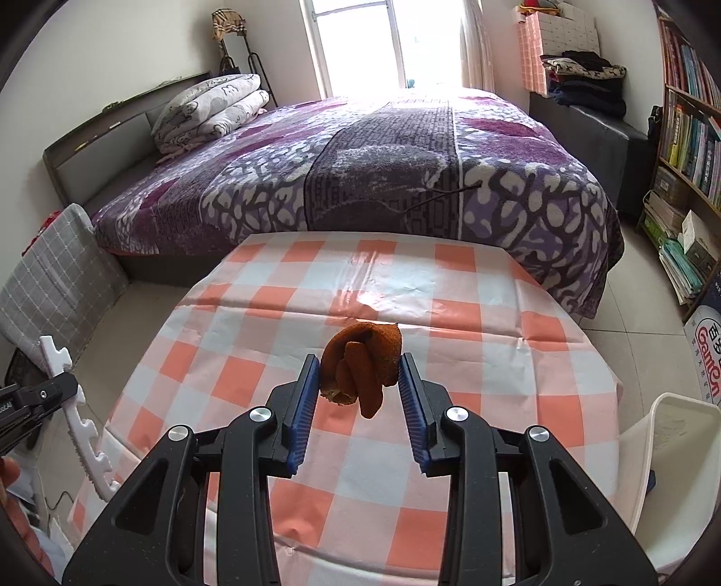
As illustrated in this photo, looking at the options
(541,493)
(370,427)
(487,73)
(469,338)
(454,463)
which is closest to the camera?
(541,493)

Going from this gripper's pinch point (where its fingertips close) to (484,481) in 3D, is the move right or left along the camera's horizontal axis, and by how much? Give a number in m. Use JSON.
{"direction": "right", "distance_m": 0.026}

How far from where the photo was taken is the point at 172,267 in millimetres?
759

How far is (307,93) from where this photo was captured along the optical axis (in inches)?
78.96

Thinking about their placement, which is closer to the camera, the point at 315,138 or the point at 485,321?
the point at 485,321

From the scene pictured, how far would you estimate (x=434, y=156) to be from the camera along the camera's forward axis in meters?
0.402

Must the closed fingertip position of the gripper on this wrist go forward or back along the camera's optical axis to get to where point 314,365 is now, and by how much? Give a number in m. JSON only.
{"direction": "back", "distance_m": 0.020}

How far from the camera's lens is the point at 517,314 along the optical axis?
0.936 ft

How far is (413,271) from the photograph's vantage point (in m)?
0.349

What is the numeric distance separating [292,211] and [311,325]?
10.14 inches

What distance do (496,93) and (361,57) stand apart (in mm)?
1164

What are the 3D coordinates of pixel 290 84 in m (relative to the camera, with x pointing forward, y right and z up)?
(1.939, -0.640, 1.911)

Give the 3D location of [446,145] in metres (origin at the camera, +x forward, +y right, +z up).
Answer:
(0.440, 0.156, 0.272)

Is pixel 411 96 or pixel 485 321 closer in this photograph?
pixel 485 321

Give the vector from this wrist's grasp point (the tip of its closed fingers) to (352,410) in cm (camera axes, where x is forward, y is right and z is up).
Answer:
(11.3, -0.9, -7.1)

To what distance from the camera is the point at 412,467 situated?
19.6cm

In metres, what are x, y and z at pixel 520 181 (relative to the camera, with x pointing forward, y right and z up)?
(0.344, 0.241, 0.170)

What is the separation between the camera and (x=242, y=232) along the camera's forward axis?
1.781 feet

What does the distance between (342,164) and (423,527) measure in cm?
50.2

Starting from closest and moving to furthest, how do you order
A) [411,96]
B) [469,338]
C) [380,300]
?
[469,338] < [380,300] < [411,96]

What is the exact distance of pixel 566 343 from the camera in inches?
9.79

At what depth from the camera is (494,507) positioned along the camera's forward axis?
40mm

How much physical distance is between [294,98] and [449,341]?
2661mm

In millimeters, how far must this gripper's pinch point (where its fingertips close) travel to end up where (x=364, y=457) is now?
130

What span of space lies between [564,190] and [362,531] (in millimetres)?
494

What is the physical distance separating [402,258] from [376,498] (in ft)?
0.947

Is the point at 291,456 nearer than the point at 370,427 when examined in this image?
Yes
